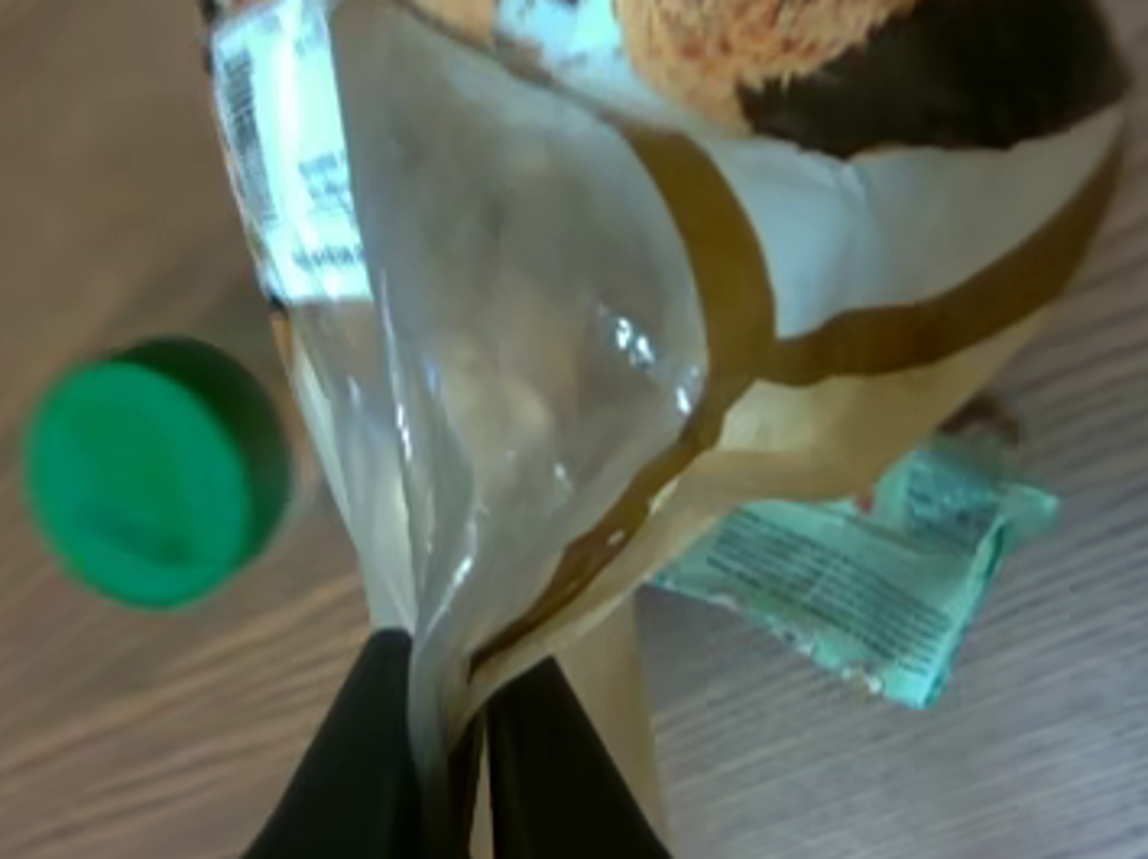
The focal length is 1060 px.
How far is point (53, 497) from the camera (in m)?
0.268
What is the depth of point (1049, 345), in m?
0.267
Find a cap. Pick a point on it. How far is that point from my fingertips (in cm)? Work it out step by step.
Where the fingertips would meet: pixel (488, 690), depth ≈ 9.5 cm
Cap: pixel (157, 452), depth ≈ 25.5 cm
Ahead = object depth - fingertip depth = 25.5 - 9.5 = 16.0 cm
Right of the fingertips ≈ -8.1 cm
Down from the fingertips ≈ 0.1 cm
Distance = √(ahead² + right² + down²) = √(16.0² + (-8.1)² + 0.1²) = 17.9 cm
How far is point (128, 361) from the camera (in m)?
0.253
